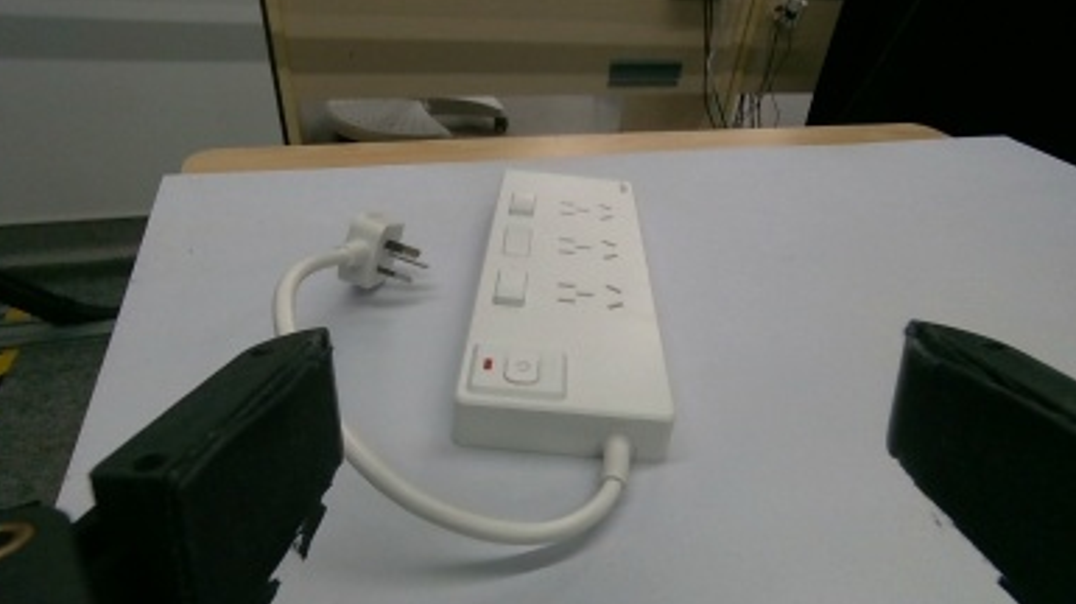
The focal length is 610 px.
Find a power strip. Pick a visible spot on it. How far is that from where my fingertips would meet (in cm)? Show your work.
Where the fingertips would meet: at (606, 348), depth ~ 11.2 cm
Power strip: at (565, 381), depth ~ 24.0 cm
Ahead = object depth - fingertip depth = 24.0 - 11.2 = 12.8 cm
Right of the fingertips ~ -0.4 cm
Down from the fingertips ~ 2.1 cm
Total distance = sqrt(ahead**2 + right**2 + down**2) = sqrt(12.8**2 + (-0.4)**2 + 2.1**2) = 13.0 cm
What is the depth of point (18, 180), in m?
1.25
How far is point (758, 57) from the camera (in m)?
1.70
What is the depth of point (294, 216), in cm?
36.7
